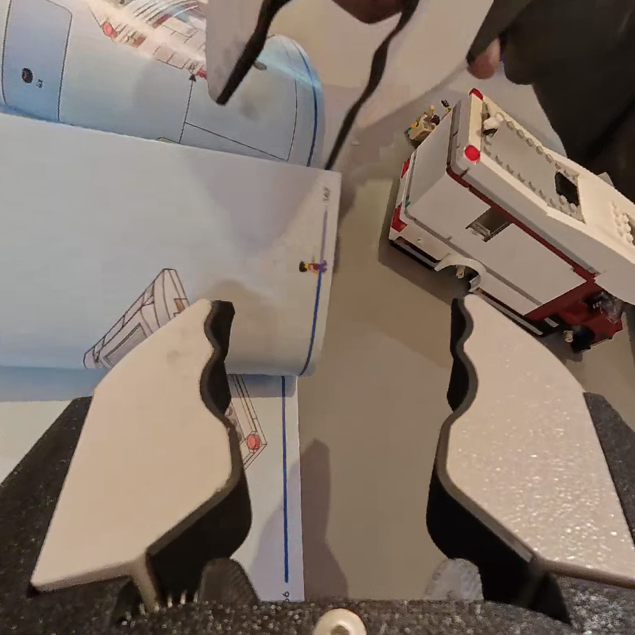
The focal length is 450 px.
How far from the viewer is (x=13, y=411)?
142 millimetres

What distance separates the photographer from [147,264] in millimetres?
136

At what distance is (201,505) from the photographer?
2.68 inches

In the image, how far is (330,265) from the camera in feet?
0.512

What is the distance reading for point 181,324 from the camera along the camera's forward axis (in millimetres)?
113

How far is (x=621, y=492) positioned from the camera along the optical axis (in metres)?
0.067

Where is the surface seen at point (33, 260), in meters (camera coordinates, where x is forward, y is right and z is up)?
(0.126, -0.076, 0.015)

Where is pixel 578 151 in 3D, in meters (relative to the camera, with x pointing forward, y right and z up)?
(0.375, 0.223, 0.140)

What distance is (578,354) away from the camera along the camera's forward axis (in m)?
0.325

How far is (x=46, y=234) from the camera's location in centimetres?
12.6

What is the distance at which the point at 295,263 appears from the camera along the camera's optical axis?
0.151 m

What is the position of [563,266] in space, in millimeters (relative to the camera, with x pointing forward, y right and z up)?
(253, 143, 28)
